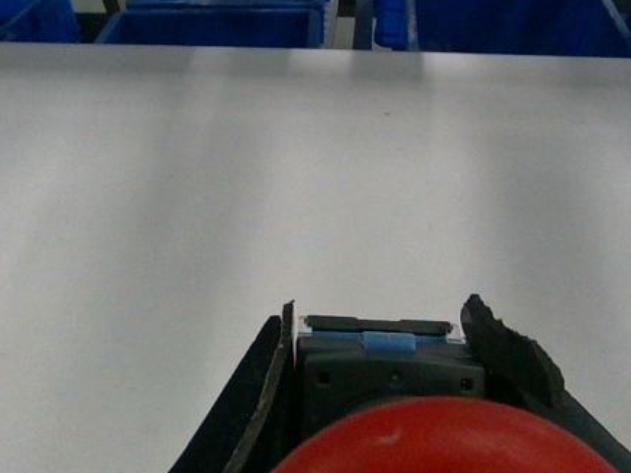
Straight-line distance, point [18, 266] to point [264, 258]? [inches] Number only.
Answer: 5.9
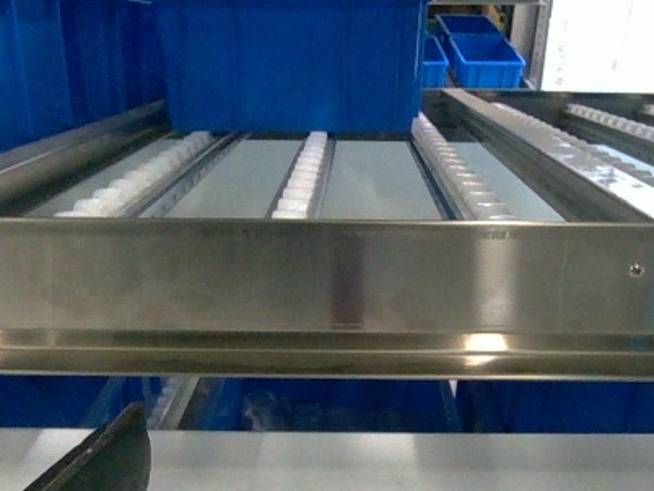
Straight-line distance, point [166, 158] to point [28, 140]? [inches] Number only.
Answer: 5.5
